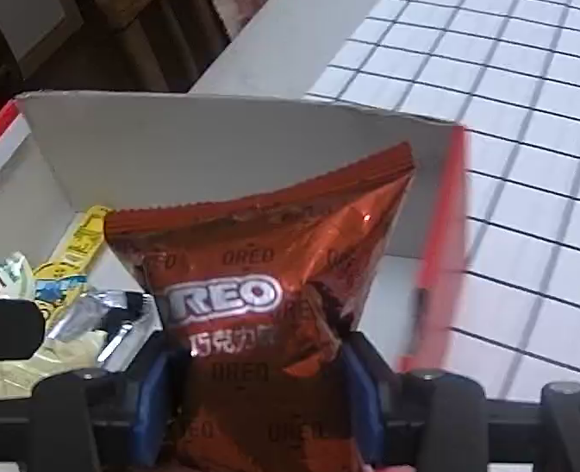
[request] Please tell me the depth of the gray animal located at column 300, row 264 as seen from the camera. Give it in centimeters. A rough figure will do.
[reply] Not in this picture.
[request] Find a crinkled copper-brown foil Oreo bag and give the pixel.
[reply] column 265, row 298
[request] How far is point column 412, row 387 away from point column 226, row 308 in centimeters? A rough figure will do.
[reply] 4 cm.
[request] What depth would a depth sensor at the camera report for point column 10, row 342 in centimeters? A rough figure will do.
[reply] 17 cm.
